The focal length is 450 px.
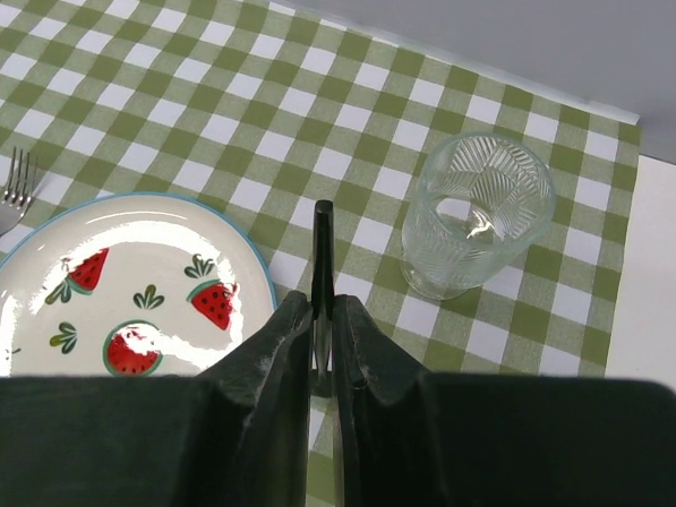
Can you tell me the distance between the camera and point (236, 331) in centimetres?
29.9

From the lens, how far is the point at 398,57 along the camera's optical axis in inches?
15.55

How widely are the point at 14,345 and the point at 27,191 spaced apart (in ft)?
0.409

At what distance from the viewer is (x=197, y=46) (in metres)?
0.399

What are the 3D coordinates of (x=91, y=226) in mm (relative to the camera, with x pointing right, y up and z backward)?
(-181, 20, -321)

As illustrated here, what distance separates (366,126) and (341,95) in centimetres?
3.8

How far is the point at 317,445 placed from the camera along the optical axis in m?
0.282

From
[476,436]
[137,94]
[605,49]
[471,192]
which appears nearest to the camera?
[476,436]

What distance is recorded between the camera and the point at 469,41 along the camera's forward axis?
376 millimetres

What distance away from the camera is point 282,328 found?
0.108 metres

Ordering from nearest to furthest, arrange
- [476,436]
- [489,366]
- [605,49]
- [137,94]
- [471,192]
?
[476,436], [471,192], [489,366], [605,49], [137,94]

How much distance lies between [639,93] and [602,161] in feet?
0.209

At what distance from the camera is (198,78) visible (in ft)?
1.264

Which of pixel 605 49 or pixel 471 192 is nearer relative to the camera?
pixel 471 192

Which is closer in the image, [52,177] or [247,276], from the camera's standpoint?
[247,276]

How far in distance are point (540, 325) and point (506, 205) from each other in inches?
4.36

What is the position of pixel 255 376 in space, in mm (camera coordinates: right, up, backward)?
(-15, -22, -80)

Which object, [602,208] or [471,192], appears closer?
[471,192]

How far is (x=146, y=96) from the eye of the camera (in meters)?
0.377

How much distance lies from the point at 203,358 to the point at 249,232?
3.83 inches

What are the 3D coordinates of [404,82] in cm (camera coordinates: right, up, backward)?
(5.8, 14.9, -38.6)

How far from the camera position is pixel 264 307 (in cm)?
29.8

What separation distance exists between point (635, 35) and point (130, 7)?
1.418ft
